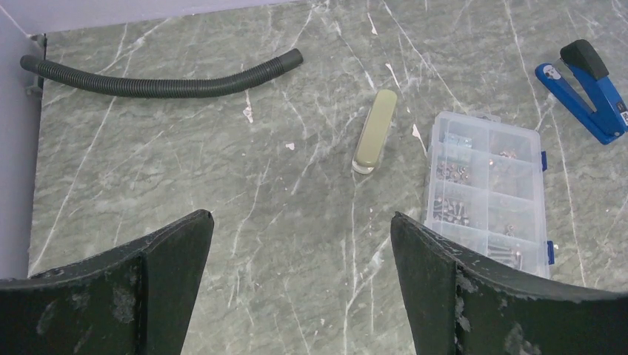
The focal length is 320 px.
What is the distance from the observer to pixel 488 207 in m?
0.384

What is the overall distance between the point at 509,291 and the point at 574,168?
0.507 m

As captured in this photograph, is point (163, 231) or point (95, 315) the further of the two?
point (163, 231)

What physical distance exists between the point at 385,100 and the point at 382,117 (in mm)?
23

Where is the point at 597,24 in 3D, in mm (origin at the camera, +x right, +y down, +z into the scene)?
(498, -272, 556)

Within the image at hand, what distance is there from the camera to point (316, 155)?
0.431 metres

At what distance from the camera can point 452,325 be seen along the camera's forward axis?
8.4cm

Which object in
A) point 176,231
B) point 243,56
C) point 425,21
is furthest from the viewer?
point 425,21

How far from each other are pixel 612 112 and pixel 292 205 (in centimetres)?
45.8

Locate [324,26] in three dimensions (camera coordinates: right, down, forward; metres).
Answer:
(0.019, -0.249, 0.519)

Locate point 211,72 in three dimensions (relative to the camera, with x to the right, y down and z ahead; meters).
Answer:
(-0.151, -0.160, 0.474)

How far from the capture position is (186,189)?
40.3 cm

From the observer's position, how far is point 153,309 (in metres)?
0.096

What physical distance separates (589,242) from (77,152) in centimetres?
67.2

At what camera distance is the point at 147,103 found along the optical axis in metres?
0.448

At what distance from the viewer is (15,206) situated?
0.385m

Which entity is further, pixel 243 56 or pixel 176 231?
pixel 243 56

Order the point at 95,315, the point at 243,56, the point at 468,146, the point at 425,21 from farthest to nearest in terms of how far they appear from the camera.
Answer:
1. the point at 425,21
2. the point at 243,56
3. the point at 468,146
4. the point at 95,315

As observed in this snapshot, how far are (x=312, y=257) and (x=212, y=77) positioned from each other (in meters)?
0.299

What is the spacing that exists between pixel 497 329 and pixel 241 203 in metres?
0.359

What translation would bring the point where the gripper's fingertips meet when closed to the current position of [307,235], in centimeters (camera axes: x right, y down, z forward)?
(-0.1, 5.1, 24.0)

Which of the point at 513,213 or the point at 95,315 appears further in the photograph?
the point at 513,213

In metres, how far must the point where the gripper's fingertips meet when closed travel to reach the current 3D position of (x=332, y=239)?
0.248

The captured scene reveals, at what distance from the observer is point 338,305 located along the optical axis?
14.22 inches

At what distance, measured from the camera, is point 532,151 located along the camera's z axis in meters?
0.401

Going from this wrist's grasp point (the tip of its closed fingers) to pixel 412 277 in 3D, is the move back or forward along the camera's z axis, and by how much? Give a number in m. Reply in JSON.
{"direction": "back", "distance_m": 0.032}

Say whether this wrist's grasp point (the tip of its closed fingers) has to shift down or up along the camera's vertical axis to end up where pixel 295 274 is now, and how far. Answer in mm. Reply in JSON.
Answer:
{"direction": "down", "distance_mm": 93}
